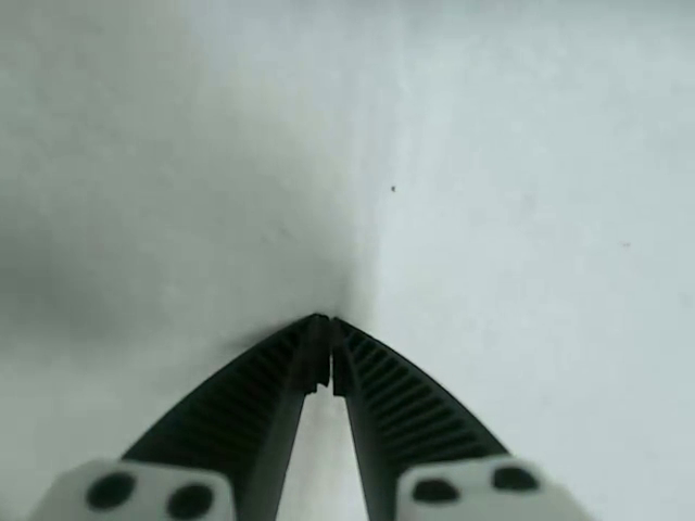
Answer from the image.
is the point at (416, 307) nearer to camera compared to the point at (408, 377)
=> Nope
Checking: how far is the point at (371, 301) from my camera right now? A rough figure will do.
=> 14 cm
Tell me the distance from the viewpoint to the point at (349, 191). A rough figure will do.
=> 13 cm
Camera-to-point at (496, 227) range? A rough figure will do.
=> 14 cm
Tell me the distance from the camera to the point at (401, 181). A rough figure will do.
=> 13 cm
